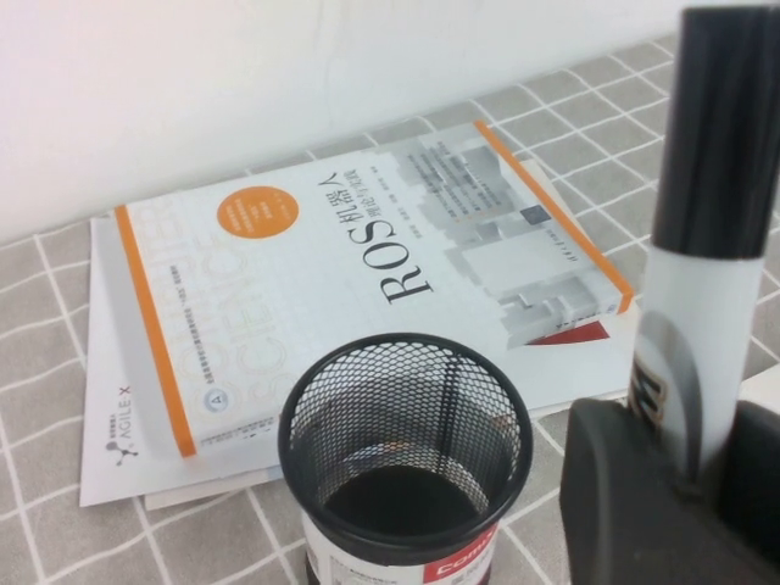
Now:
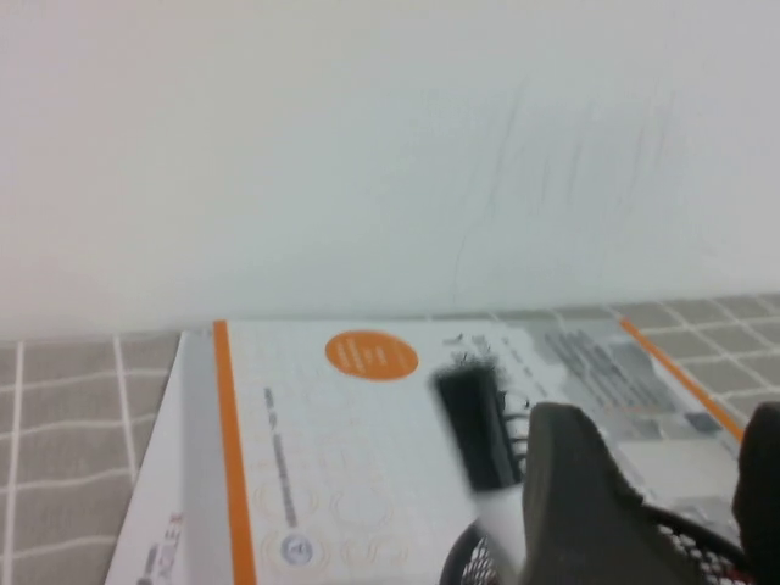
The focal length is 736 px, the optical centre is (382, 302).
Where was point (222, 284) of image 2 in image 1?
[112, 170]
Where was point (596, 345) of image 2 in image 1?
[453, 155]
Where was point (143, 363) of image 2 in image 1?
[65, 258]
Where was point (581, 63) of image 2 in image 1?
out of view
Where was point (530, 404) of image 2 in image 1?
[394, 230]
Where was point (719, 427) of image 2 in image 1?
[548, 216]
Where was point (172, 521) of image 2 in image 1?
[122, 392]
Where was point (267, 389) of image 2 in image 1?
[172, 266]
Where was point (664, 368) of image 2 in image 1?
[509, 167]
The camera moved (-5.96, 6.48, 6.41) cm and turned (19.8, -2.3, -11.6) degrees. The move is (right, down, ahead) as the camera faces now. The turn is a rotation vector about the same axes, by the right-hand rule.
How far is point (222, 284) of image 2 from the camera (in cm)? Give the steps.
Same point in image 1: (112, 170)
Lens distortion: small
With the camera's turn undone = (112, 170) rotated by (-19.8, 2.3, 11.6) degrees = (154, 378)
Parallax in y = 378 - 284 = 94 px
Pixels from centre = 378 - 302 = 76 px
Depth = (focal length × move down - pixels from centre × move ahead) / parallax = (736 × 6.48 - 76 × 6.41) / 94 = (4769.28 - 487.16) / 94 = 4282.12 / 94 = 45.6 cm
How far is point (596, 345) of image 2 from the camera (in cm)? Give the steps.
Same point in image 1: (453, 155)
Lens distortion: small
With the camera's turn undone = (453, 155) rotated by (-19.8, 2.3, 11.6) degrees = (485, 431)
Parallax in x = 485 - 596 = -111 px
Pixels from centre = 485 - 382 = 103 px
Depth = (focal length × move right - pixels from centre × move ahead) / parallax = (736 × (-5.96) - 103 × 6.41) / (-111) = (-4386.56 - 660.23) / (-111) = -5046.79 / (-111) = 45.5 cm
